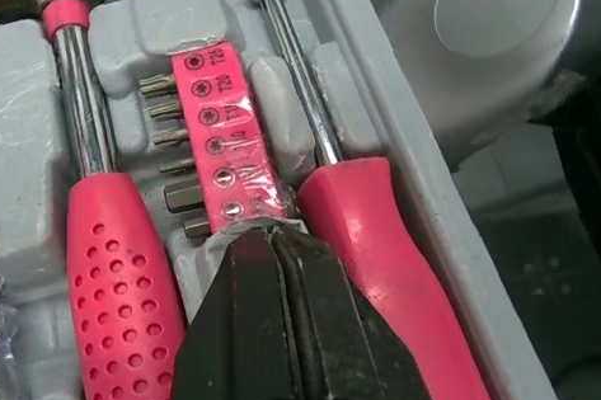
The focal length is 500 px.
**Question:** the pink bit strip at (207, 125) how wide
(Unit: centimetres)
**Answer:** About 1.6 centimetres.

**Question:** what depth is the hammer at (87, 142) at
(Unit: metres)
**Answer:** About 0.114 metres.

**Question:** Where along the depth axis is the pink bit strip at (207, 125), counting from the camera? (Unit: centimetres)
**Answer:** About 11.1 centimetres.

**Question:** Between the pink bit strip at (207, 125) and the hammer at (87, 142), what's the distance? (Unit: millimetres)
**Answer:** About 28 millimetres.

